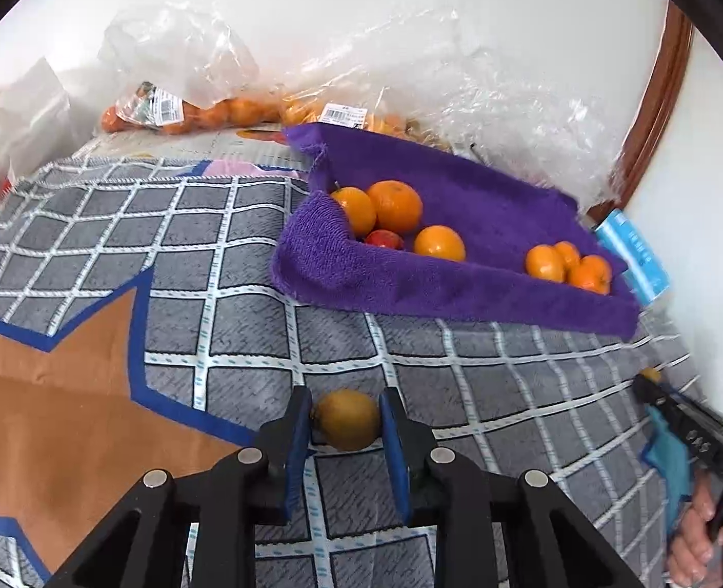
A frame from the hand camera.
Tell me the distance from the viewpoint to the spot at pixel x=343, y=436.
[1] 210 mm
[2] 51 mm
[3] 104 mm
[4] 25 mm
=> 3
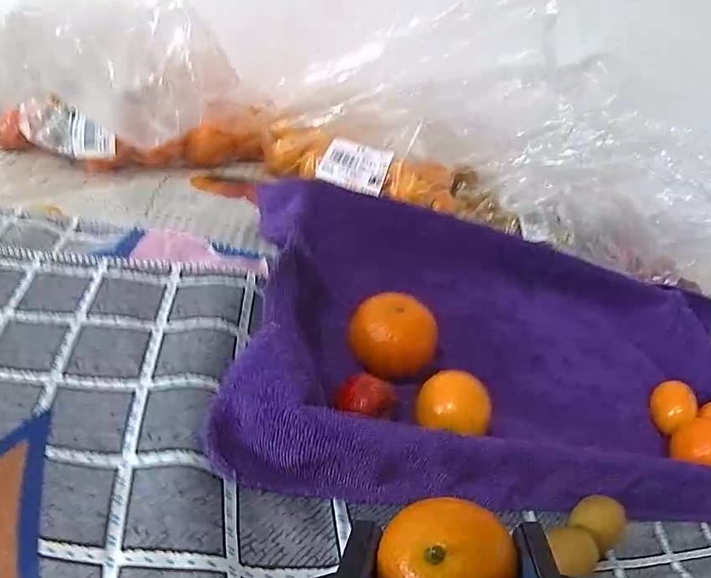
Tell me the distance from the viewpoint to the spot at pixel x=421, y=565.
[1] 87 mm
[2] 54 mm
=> 1
